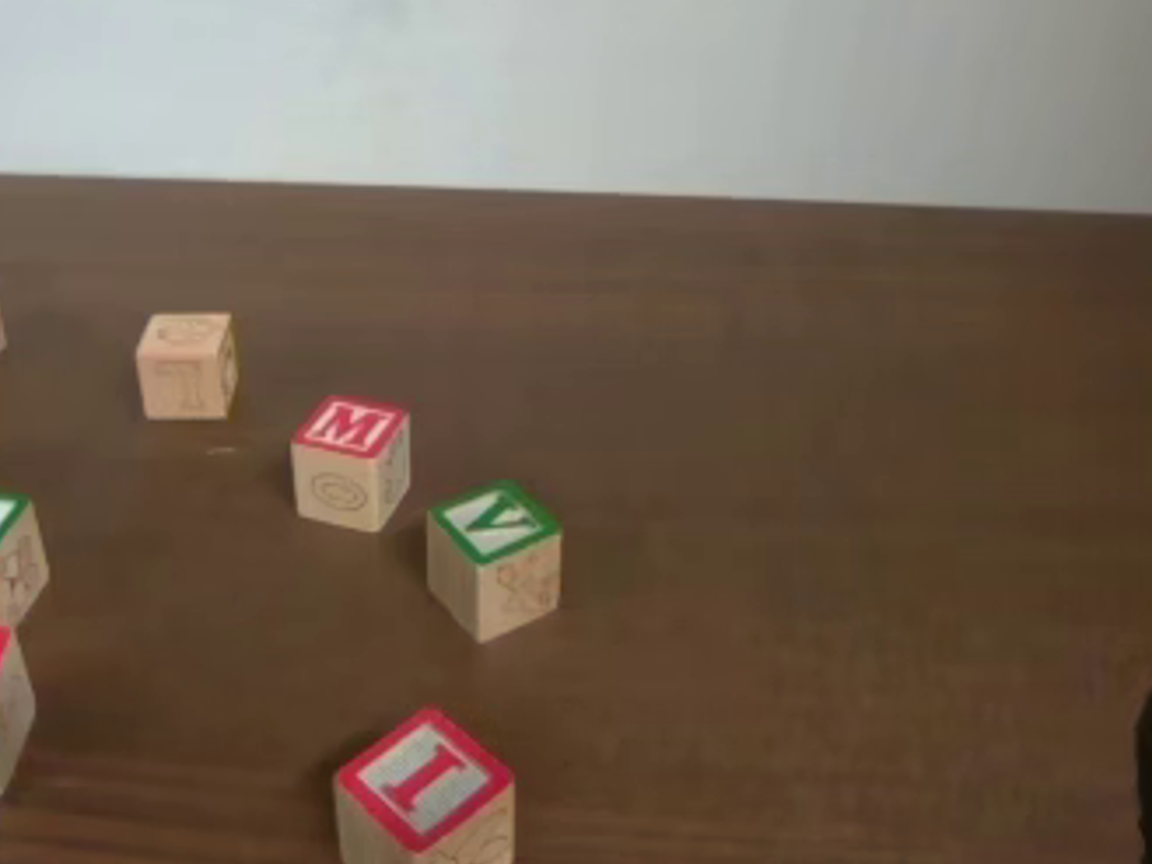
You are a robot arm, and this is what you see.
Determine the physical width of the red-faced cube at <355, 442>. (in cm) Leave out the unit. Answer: 3.9
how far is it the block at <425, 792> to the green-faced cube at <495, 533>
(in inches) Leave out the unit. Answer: 3.6
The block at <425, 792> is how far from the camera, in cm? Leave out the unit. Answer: 25.4
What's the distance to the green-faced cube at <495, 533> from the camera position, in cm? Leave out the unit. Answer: 33.3
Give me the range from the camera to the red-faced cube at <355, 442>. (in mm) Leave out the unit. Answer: 370
